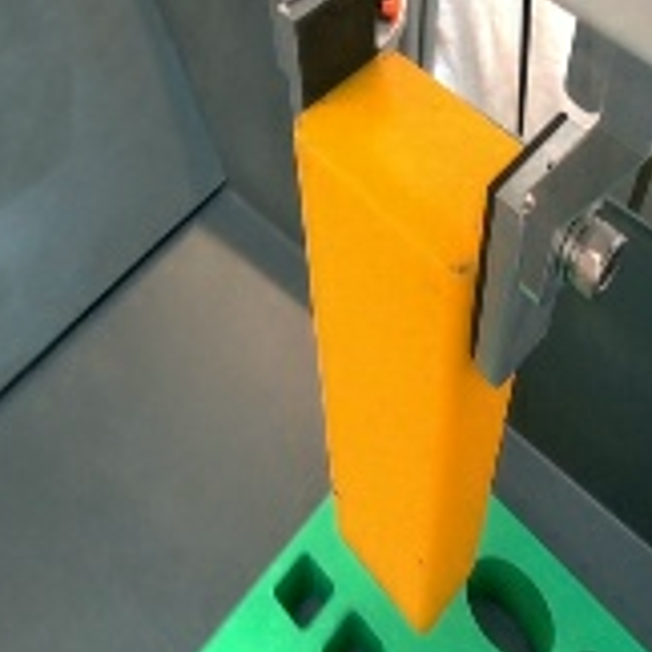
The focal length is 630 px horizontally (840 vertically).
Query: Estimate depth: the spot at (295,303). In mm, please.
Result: 524
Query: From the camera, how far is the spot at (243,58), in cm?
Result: 51.4
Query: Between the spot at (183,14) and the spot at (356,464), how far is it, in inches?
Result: 17.1
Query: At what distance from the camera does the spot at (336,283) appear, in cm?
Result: 15.7
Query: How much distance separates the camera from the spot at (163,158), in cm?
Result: 56.5
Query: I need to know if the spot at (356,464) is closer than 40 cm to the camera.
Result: yes
